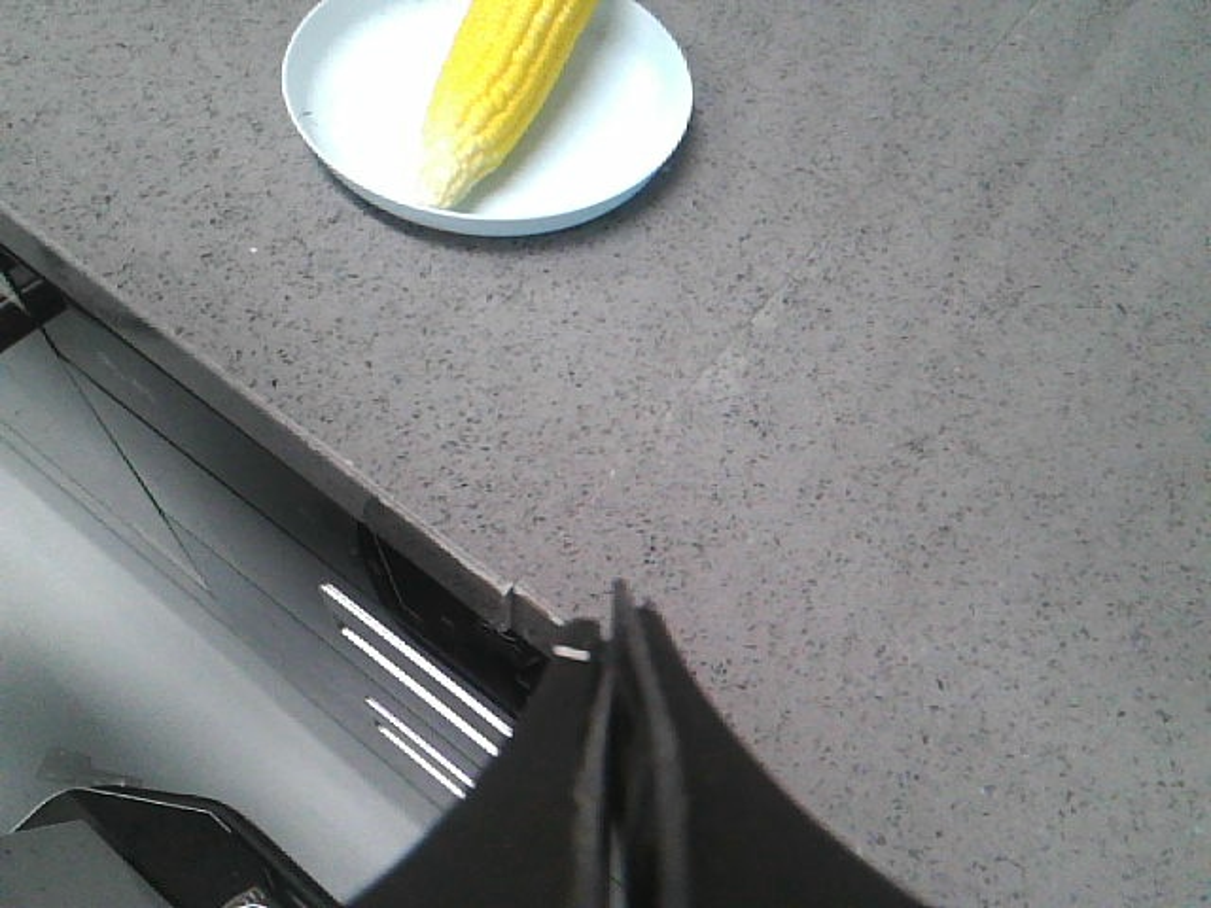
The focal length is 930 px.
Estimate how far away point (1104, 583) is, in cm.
34.1
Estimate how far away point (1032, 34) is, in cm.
52.3
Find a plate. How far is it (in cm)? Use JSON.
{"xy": [364, 57], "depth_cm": 44.6}
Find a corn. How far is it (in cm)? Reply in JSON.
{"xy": [511, 52], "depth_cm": 39.4}
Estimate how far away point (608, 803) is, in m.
0.09
